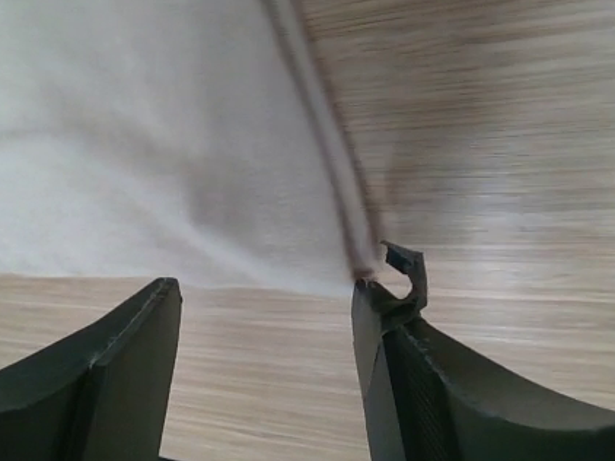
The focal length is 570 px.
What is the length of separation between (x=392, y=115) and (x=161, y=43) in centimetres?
5.5

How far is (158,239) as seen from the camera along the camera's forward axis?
0.186m

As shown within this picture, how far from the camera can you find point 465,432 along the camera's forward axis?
0.068 m

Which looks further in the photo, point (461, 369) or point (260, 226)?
point (260, 226)

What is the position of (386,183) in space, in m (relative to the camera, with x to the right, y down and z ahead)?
(0.019, -0.012, 0.143)

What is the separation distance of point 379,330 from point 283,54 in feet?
0.202

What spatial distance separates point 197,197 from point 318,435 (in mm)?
155

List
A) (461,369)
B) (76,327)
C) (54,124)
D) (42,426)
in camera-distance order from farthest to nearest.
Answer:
(76,327), (54,124), (461,369), (42,426)

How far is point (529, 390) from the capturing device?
82 millimetres

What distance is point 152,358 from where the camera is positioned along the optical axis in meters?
0.117

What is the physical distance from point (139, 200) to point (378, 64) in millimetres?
89

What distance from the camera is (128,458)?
3.95 inches

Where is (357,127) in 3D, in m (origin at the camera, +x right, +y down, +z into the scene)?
(0.011, -0.024, 0.133)

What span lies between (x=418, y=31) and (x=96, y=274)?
15.4 cm

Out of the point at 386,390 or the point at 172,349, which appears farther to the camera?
the point at 172,349

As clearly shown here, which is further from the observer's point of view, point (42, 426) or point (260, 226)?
point (260, 226)

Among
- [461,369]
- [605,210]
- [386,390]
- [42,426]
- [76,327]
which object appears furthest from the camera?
[76,327]

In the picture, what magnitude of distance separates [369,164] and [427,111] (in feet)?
0.069

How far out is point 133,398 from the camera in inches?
4.03

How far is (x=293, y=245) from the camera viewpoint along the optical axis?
0.559 feet

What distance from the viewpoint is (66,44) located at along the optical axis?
0.135m

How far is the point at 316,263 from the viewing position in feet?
0.572

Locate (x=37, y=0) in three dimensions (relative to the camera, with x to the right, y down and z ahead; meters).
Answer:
(-0.063, -0.053, 0.127)
